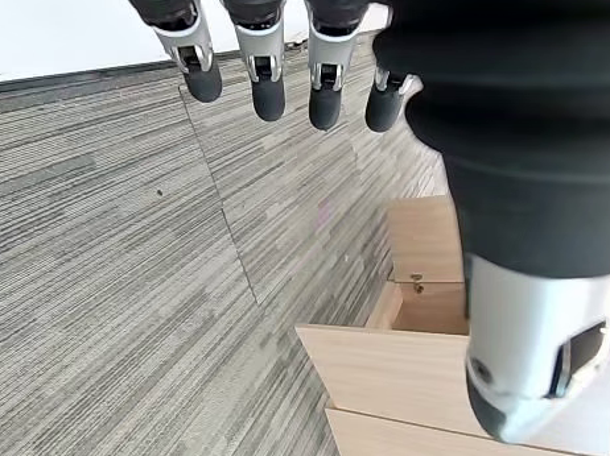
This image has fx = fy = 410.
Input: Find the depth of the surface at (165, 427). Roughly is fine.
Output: 82 cm
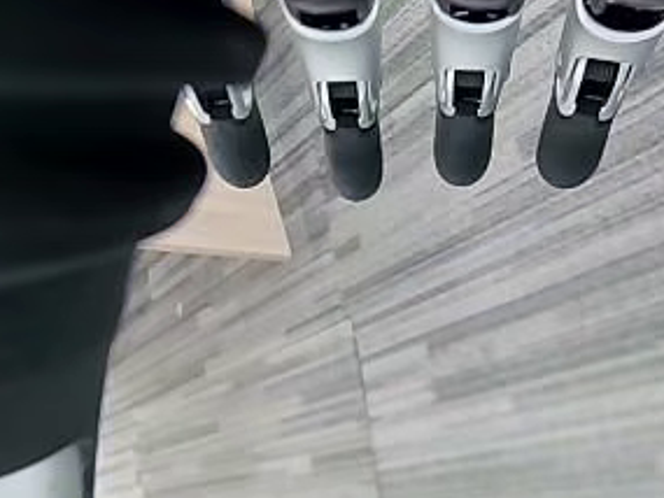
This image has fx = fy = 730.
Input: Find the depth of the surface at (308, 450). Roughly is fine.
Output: 116 cm
